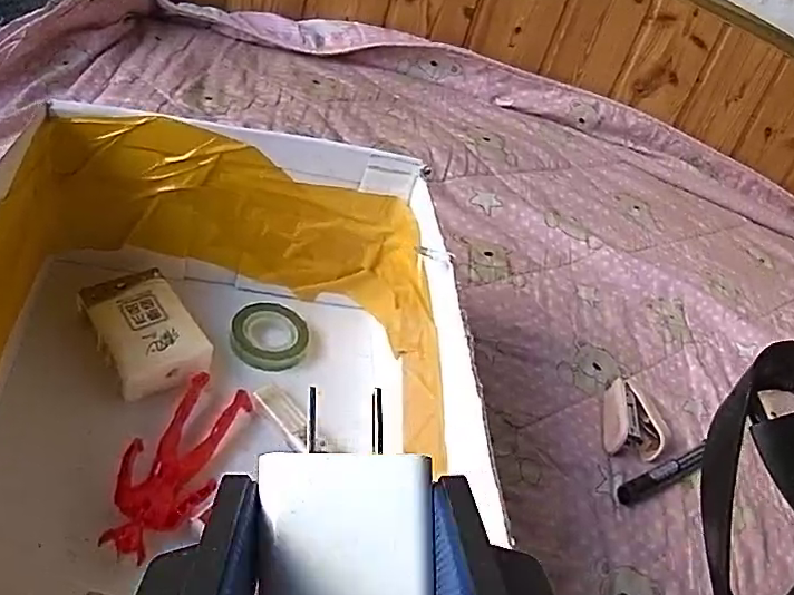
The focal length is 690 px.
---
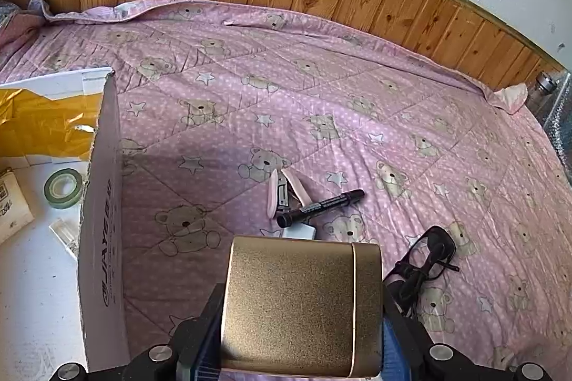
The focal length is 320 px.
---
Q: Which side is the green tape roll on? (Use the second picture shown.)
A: left
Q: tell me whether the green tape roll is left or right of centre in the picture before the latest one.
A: left
